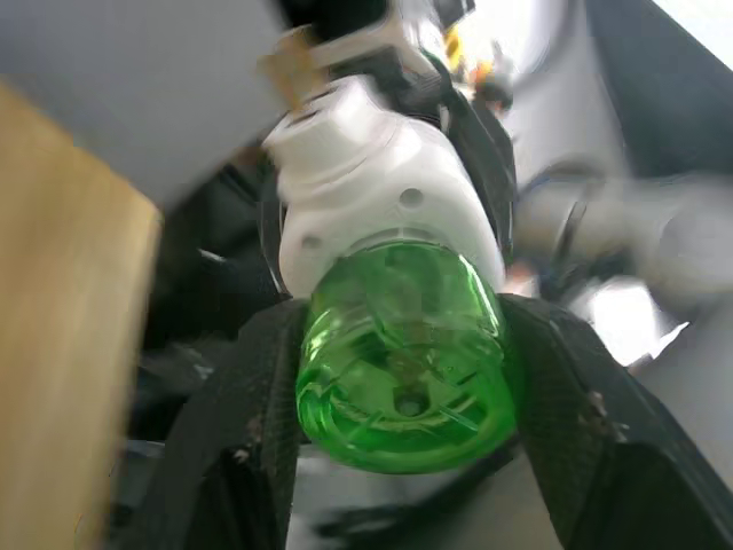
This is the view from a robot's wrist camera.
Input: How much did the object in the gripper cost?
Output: Can't tell from a photo.
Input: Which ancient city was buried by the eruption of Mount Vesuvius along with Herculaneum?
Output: Pompeii was buried by the eruption in AD 79.
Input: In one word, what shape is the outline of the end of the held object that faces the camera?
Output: Round
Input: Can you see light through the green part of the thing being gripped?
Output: Yes, the green part is see-through.
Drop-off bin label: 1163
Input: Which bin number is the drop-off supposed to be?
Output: The drop-off bin is number 1163.
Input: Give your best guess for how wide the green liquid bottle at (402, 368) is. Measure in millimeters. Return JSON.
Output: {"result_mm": 36}
